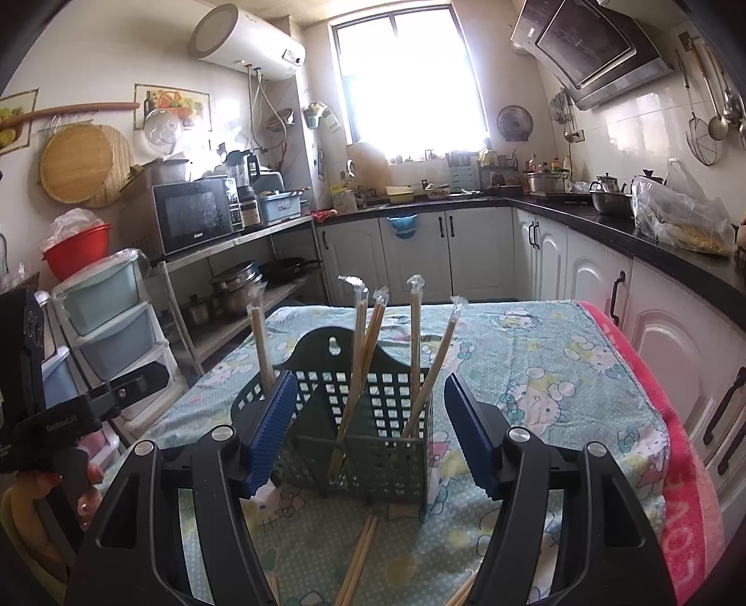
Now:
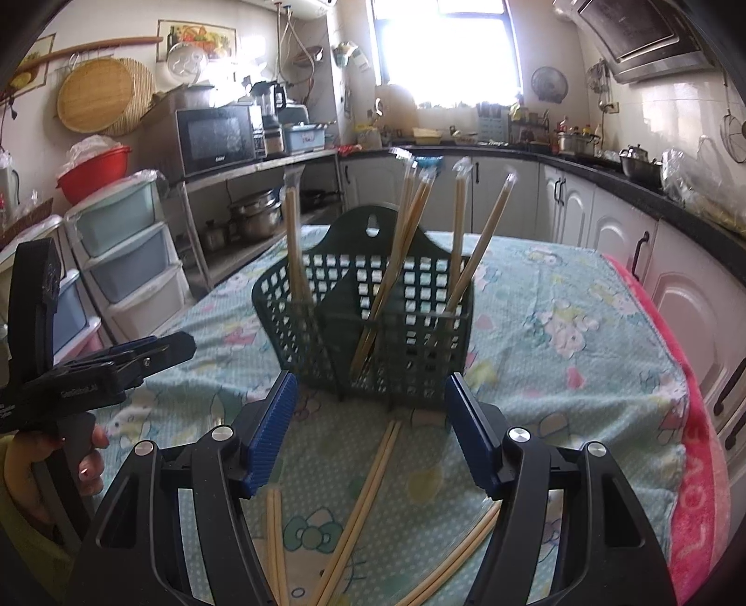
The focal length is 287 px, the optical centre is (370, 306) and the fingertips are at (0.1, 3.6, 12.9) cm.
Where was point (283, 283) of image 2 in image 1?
[259, 397]
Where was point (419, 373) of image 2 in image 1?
[389, 477]
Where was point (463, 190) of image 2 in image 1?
[417, 303]
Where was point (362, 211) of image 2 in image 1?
[324, 332]
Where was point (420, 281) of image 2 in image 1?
[384, 393]
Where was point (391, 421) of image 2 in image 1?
[369, 515]
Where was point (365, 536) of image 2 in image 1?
out of view
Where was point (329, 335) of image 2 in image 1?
[304, 452]
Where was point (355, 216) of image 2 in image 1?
[317, 336]
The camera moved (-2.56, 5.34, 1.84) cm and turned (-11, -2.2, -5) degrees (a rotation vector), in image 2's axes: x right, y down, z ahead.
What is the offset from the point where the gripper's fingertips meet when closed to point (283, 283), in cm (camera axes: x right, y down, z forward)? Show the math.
Same point in image 1: (259, 397)
Lens distortion: too large to triangulate
Depth ≈ 26.6 cm
Right of the camera ≈ -8.3 cm
Down from the camera ≈ -2.2 cm
Offset = (right, down, depth) − fingertips = (-8.3, -2.2, 26.6) − (0.1, 3.6, 12.9) = (-8.4, -5.8, 13.7) cm
If I closed now, would that point be between the fingertips? no
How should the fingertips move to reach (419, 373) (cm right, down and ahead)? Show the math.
Same point in image 1: (389, 477)
Lens distortion: too large to triangulate
Depth ≈ 21.8 cm
Right of the camera = (x − centre x) × depth ÷ focal length = (419 − 370) × 21.8 ÷ 287 = 3.7 cm
Down from the camera = (y − centre y) × depth ÷ focal length = (373 − 306) × 21.8 ÷ 287 = 5.1 cm
Offset = (right, down, depth) − fingertips = (3.7, 5.1, 21.8) − (0.1, 3.6, 12.9) = (3.6, 1.5, 8.9) cm
If I closed now, would that point be between the fingertips? no
